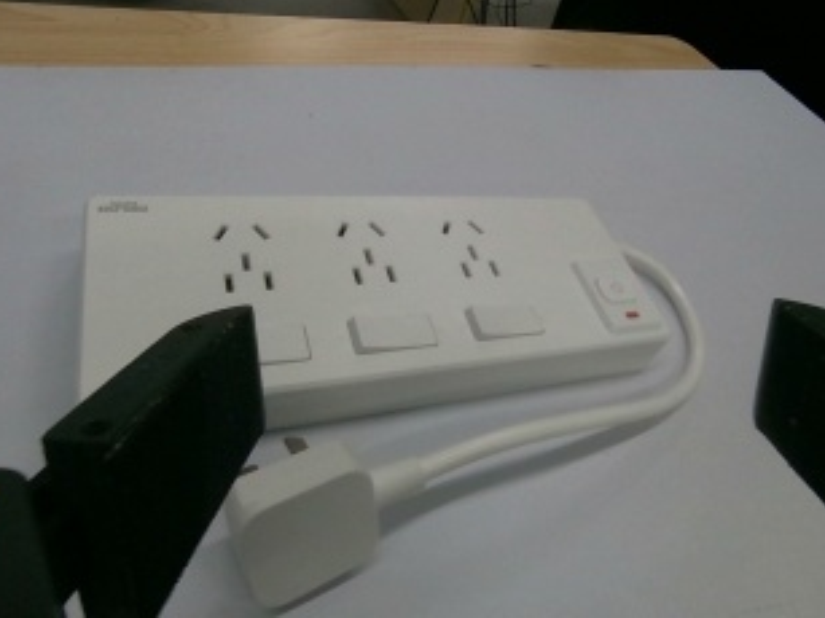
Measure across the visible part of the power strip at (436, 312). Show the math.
Physical span ≈ 21.0 cm
Edge pixels: (84, 310), (659, 314)
Span in pixels = √((659 - 84)² + (314 - 310)²) = 575 px
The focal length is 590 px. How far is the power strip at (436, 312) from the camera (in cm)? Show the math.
Depth = focal length · physical span / span in pixels = 590 · 21.0 / 575 = 21.5 cm
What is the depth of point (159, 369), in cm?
7.4
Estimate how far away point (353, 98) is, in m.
0.330
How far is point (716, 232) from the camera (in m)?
0.354
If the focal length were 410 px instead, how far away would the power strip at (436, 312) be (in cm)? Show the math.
Depth = focal length · physical span / span in pixels = 410 · 21.0 / 575 = 15.0 cm
